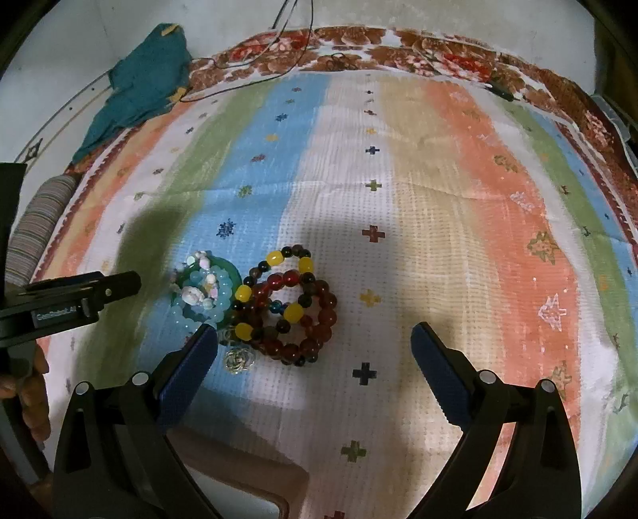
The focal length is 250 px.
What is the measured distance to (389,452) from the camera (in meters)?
0.120

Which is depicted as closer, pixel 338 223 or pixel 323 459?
pixel 323 459

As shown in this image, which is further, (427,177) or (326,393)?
(427,177)

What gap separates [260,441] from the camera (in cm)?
13.7

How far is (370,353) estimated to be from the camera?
159 millimetres

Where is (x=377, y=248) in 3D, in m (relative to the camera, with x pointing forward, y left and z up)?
(0.198, -0.049, 0.011)

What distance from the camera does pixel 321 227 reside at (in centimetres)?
21.7

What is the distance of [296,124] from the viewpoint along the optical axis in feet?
1.058

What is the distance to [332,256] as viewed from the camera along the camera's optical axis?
0.662 ft

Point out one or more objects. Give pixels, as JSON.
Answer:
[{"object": "red bead bracelet", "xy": [327, 315]}, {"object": "striped roll", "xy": [40, 223]}, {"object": "yellow-and-dark bead bracelet", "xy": [275, 258]}, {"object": "thin black cable", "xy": [255, 82]}, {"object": "teal cloth", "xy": [139, 83]}]

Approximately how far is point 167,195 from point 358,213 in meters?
0.255

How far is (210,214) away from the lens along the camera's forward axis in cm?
25.0

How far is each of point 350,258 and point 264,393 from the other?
12.5cm

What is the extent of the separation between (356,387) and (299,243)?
0.125 m

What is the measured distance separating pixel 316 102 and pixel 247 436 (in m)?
0.458

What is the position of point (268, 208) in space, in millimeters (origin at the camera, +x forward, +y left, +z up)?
(240, 50, 53)

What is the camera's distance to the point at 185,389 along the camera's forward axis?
0.071 meters
